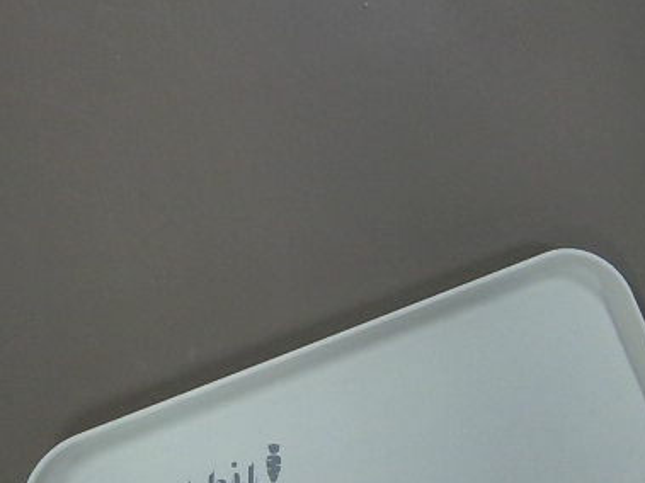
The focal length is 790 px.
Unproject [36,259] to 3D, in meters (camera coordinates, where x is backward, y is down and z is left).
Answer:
(-0.369, 0.008, 0.135)

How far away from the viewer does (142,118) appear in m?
0.39

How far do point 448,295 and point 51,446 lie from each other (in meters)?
0.20

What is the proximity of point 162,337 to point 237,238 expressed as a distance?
0.195 ft

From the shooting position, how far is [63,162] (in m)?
0.38

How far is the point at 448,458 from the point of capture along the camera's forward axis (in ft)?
1.25

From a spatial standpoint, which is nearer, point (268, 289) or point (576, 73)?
point (268, 289)

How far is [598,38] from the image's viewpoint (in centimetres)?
43.4

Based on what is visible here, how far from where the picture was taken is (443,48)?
41.9cm

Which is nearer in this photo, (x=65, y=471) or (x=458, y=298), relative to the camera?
(x=65, y=471)

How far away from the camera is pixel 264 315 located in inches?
15.01

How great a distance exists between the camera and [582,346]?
40.1 cm

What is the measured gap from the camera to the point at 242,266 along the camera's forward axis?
38.4 centimetres

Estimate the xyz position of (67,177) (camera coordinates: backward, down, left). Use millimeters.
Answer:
(-377, -31, 123)

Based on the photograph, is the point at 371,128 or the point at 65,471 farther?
the point at 371,128

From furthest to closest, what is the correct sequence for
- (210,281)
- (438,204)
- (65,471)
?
(438,204) > (210,281) > (65,471)

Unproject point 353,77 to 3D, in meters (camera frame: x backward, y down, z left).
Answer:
(-0.408, -0.085, -0.016)

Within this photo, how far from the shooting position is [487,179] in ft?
1.35

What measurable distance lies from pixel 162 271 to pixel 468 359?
0.16 metres

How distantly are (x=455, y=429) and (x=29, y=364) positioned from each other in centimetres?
20.4

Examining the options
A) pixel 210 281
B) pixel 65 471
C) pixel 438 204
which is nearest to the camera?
pixel 65 471

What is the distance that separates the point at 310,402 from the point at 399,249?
0.09 m

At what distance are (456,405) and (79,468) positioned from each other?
0.590ft
